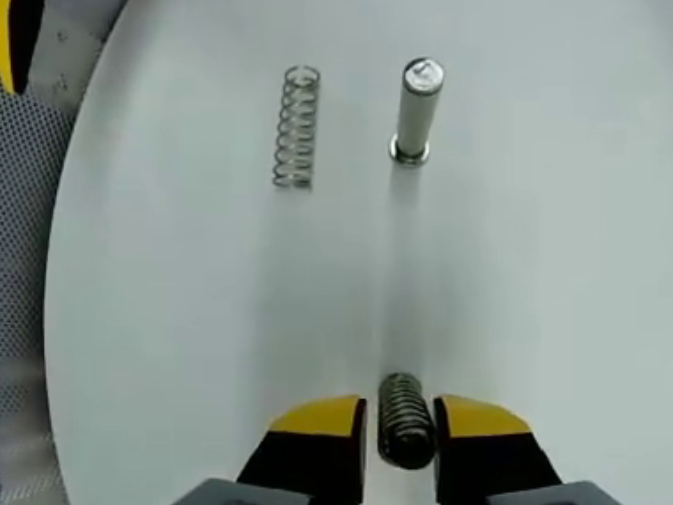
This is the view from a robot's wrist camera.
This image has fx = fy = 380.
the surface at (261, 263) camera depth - 15.0 cm.
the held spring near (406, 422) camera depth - 10.1 cm.
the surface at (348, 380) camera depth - 14.0 cm.
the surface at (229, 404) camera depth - 14.4 cm.
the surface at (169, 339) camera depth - 15.1 cm.
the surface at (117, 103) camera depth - 17.2 cm.
